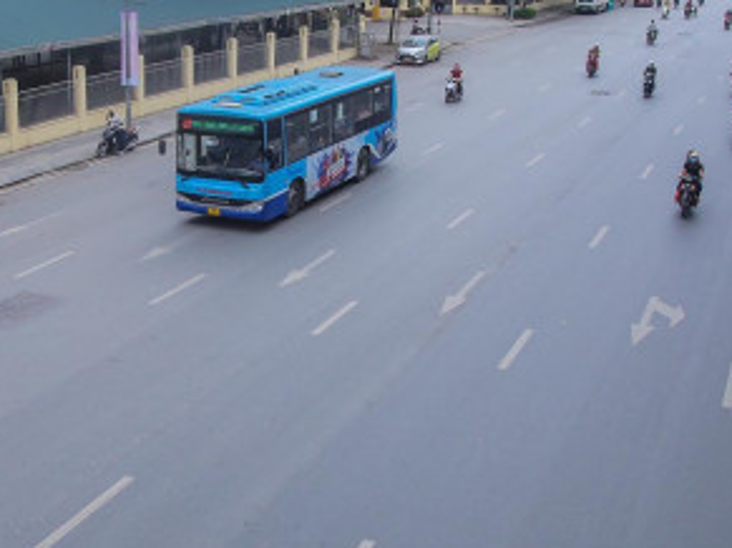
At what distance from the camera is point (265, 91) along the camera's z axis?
2096cm

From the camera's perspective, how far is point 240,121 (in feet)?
62.3

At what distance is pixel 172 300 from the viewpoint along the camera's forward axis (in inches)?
608

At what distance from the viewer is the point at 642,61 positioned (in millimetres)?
46833

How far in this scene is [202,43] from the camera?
3995 centimetres

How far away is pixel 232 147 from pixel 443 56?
3106cm

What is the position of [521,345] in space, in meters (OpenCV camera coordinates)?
(2.12, 0.97, 13.97)

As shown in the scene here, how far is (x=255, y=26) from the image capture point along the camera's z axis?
4305 centimetres

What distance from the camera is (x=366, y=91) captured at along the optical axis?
23.1 m

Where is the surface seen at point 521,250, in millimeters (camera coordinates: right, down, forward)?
(2781, -444, 18271)

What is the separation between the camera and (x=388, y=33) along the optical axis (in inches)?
2176

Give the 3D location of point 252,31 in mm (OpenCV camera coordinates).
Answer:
(-4897, -10464, 42960)

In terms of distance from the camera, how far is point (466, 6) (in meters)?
73.2
